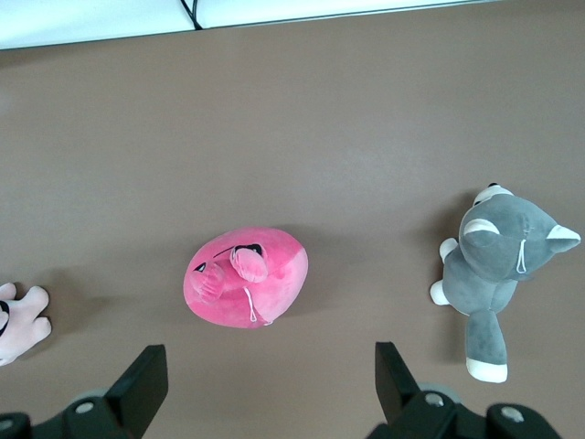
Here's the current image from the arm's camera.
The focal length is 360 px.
**Question:** Is the spot at pixel <263, 374> in excess of 300 mm from the lens?
**Answer:** yep

**Question:** The spot at pixel <221, 340> is less than 270 mm from camera, true?
**Answer:** nope

**Question:** How far is the spot at pixel <56, 316> from me, looking through this camera? [mm] Reply in plain English.
**Answer:** From the lens, the spot at pixel <56, 316> is about 630 mm away.

**Question:** Report the depth value at the spot at pixel <290, 308>. [mm] Reply in plain English.
**Answer:** Measured from the camera, the spot at pixel <290, 308> is 611 mm away.

